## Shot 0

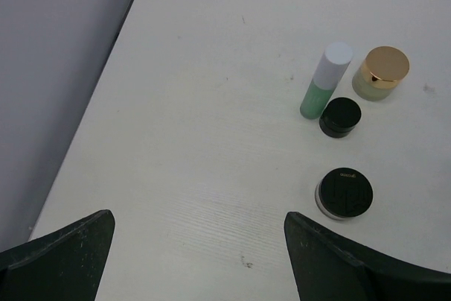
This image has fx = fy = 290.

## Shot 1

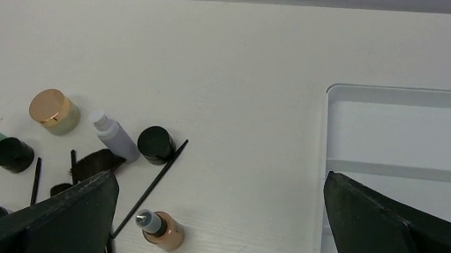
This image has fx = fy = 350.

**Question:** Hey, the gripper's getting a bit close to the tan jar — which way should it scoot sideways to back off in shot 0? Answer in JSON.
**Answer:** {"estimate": "left"}

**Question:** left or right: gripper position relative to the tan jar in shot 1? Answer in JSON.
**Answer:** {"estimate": "right"}

